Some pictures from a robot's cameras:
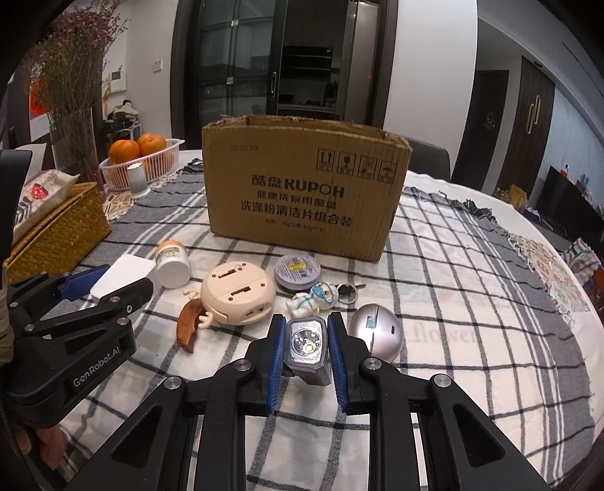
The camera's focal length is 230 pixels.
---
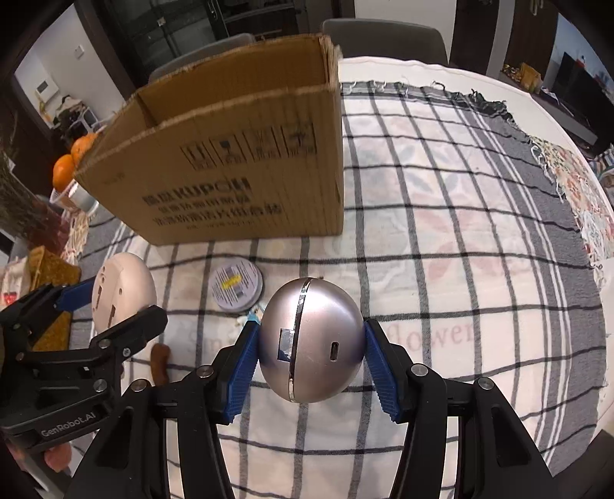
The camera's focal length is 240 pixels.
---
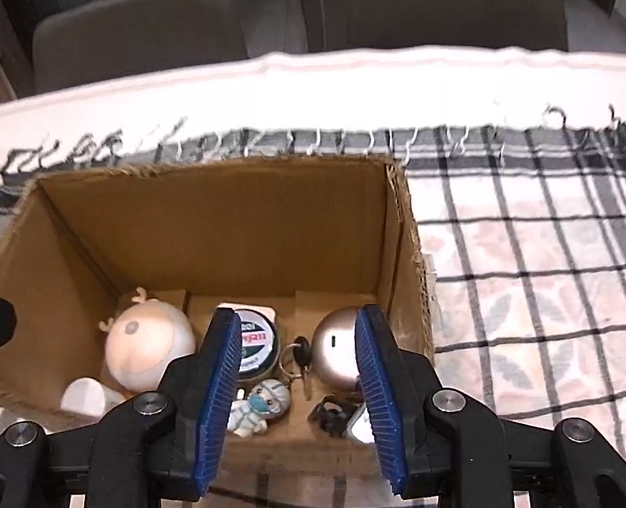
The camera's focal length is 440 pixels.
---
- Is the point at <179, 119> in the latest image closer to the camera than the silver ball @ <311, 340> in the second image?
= No.
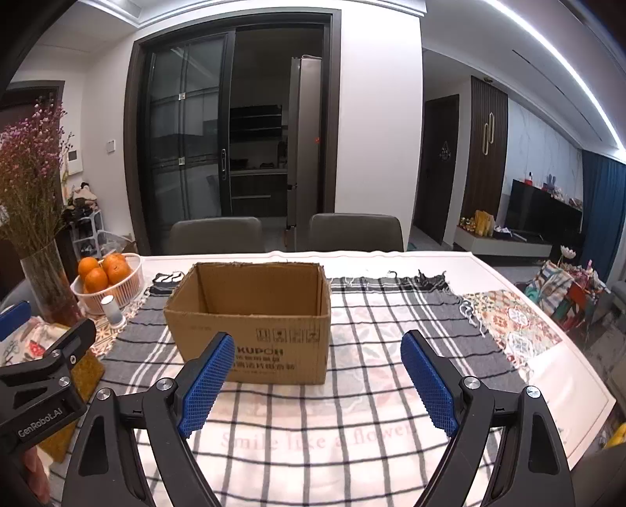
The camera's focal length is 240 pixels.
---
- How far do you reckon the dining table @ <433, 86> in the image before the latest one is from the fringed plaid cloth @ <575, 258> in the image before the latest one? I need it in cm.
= 28.0
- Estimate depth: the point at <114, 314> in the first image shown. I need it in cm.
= 9.2
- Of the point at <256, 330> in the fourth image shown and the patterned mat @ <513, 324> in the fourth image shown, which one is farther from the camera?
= patterned mat @ <513, 324> in the fourth image shown
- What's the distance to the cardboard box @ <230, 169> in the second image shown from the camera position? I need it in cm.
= 13.7
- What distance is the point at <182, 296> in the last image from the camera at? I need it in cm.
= 34.0
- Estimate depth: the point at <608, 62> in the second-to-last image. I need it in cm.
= 52.8
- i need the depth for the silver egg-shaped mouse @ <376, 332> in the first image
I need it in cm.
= 17.7
